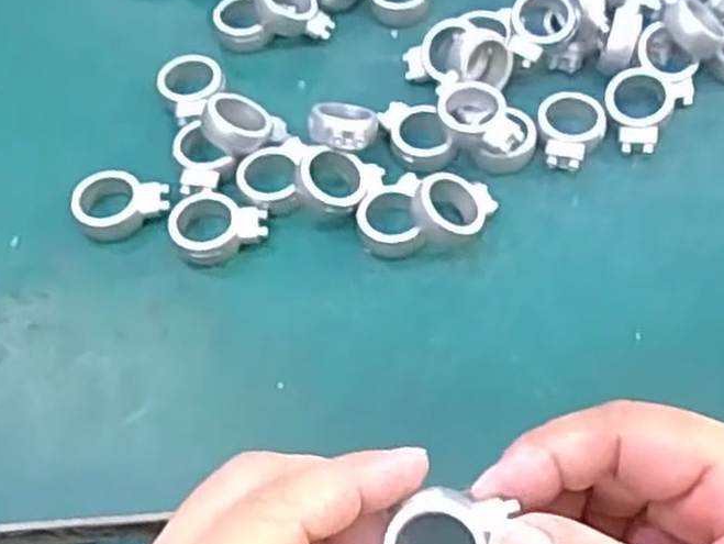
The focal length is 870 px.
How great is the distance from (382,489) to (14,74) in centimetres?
27.0

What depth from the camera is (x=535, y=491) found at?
203 millimetres

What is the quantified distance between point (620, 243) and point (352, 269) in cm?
9.7

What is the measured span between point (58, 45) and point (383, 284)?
193mm

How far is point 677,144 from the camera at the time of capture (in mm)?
329

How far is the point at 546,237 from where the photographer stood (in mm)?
313

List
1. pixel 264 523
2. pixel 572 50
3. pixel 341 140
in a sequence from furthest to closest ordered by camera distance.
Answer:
pixel 572 50, pixel 341 140, pixel 264 523

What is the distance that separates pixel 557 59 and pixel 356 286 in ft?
0.426

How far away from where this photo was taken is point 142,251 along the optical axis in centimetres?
32.3

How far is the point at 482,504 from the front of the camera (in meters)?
0.204

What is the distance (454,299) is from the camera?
30.1 cm

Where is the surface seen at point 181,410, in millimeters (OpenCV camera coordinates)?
(-58, 45, 287)

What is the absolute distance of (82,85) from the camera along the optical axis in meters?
0.374

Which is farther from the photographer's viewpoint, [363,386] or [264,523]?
[363,386]

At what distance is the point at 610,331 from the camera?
29.0cm

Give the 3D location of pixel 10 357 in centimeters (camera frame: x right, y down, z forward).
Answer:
(-11.7, 2.9, 29.9)

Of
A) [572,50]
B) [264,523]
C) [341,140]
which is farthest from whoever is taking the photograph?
[572,50]

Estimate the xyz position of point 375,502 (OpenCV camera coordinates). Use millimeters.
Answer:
(3, 54, 202)

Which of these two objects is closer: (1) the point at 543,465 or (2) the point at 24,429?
(1) the point at 543,465

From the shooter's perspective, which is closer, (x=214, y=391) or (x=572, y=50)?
(x=214, y=391)

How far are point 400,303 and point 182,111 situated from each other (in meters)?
0.121

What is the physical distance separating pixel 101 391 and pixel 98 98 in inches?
5.41

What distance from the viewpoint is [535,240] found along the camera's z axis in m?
0.312
